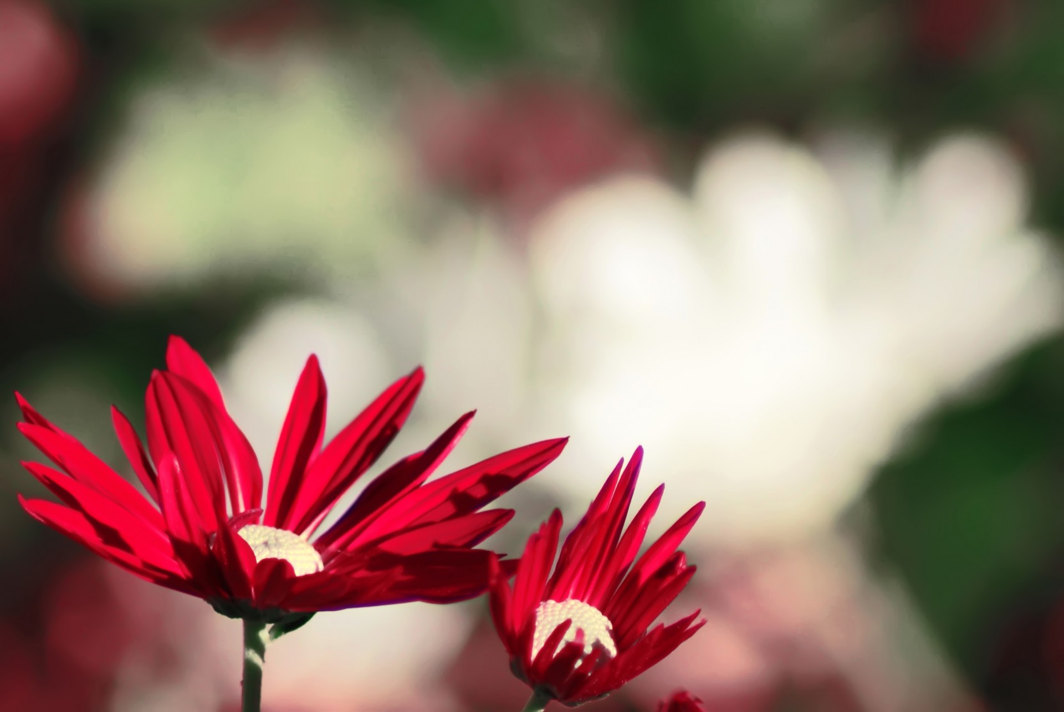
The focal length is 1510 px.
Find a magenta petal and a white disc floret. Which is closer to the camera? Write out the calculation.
Magenta petal: at (297, 445), depth ≈ 20.0 cm
White disc floret: at (579, 624), depth ≈ 17.7 cm
Depths: 17.7 < 20.0
Closer: white disc floret
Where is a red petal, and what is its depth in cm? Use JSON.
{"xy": [466, 488], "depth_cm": 18.5}
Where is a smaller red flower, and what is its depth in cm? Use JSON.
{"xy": [594, 597], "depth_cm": 17.8}
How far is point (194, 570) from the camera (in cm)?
17.4
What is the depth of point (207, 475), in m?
0.20
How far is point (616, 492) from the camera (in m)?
0.18
